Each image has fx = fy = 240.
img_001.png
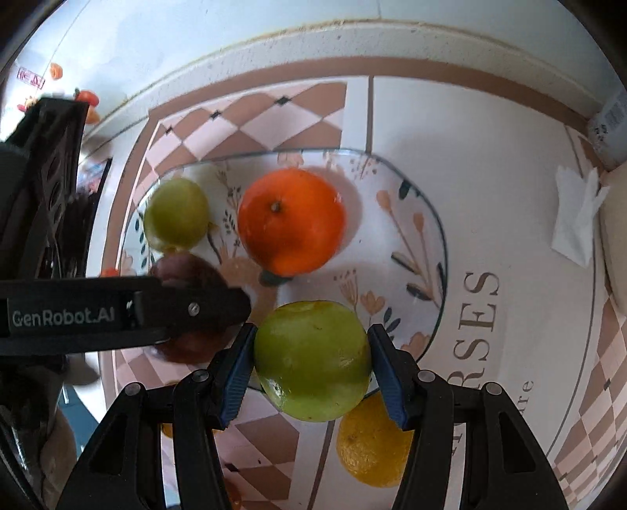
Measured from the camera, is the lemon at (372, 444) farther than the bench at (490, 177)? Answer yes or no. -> no
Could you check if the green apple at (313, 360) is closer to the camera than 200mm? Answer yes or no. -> yes
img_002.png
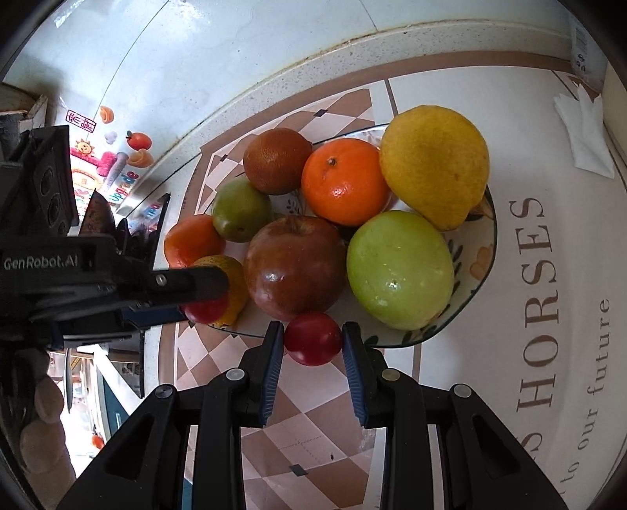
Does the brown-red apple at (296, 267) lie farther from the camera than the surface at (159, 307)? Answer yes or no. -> yes
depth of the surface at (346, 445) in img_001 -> I'd say 99mm.
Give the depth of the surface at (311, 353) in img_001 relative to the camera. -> I'd estimate 88mm.
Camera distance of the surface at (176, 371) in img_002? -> It's about 264mm away.
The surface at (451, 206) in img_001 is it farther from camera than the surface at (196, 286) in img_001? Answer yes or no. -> yes
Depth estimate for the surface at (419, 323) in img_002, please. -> Close to 105mm.
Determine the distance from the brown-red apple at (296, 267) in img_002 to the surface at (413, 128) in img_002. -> roughly 92mm
